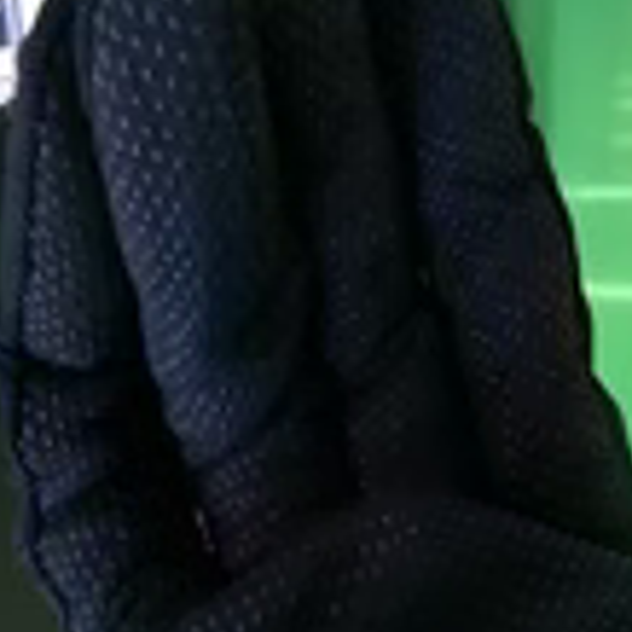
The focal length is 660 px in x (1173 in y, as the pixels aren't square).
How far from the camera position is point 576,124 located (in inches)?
33.70

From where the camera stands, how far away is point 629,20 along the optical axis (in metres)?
0.80

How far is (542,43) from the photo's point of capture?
2.850 feet

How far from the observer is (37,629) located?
2.094 feet

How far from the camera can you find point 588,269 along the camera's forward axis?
2.869 ft
